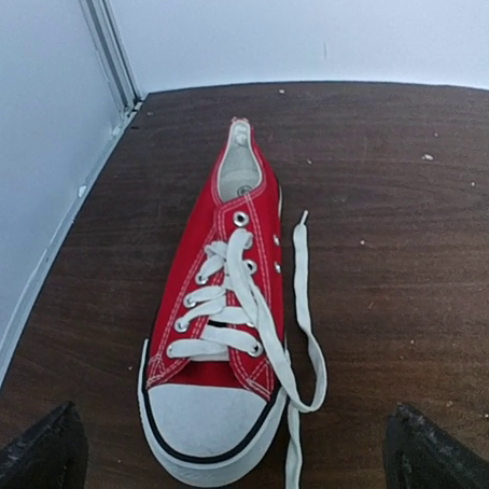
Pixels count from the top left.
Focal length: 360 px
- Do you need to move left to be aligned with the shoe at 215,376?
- yes
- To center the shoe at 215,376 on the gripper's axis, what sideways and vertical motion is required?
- The gripper should go 0.4 inches left and 2.1 inches down.
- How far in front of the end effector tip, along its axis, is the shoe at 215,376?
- About 2.9 inches along the axis.
